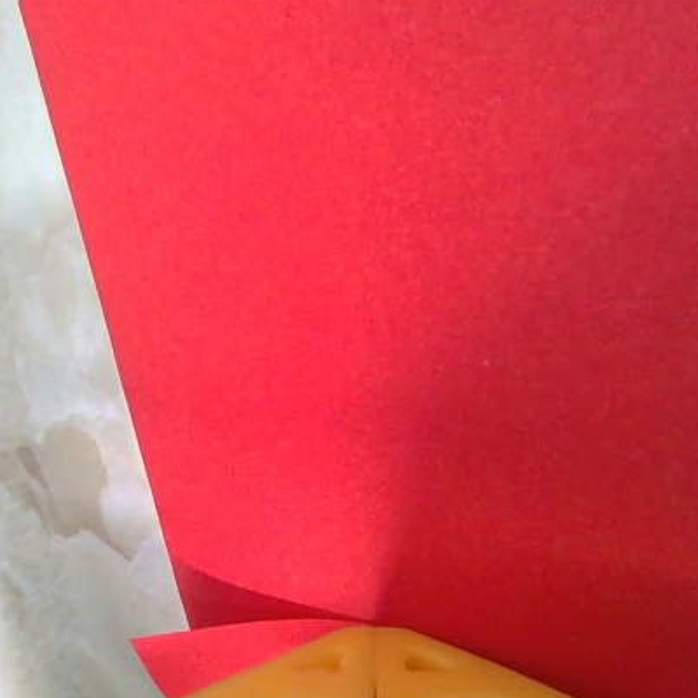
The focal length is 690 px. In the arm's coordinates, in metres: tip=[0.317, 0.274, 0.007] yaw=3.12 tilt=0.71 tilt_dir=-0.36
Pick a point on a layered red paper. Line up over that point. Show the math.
Layered red paper: pixel (438, 241)
Where the gripper would land: (382, 659)
Offset right in the image: about 0.009 m
Offset up in the image: about 0.055 m
Image right, in the arm's axes = (cos(yaw), sin(yaw)) = (cos(3.12), sin(3.12)) = (-1.000, 0.022)
Image up, in the arm's axes = (-sin(yaw), cos(yaw)) = (-0.022, -1.000)
Move = offset right * image right + offset up * image up = 0.009 * (-1.000, 0.022) + 0.055 * (-0.022, -1.000) = (-0.010, -0.055) m
Goal = tip + move = (0.317, 0.274) + (-0.010, -0.055) = (0.307, 0.219) m
Length of the move = sqrt((-0.010)^2 + (-0.055)^2) = 0.056 m
Lined up to begin with (within 0.02 m)? 0.056 >= 0.02, so no
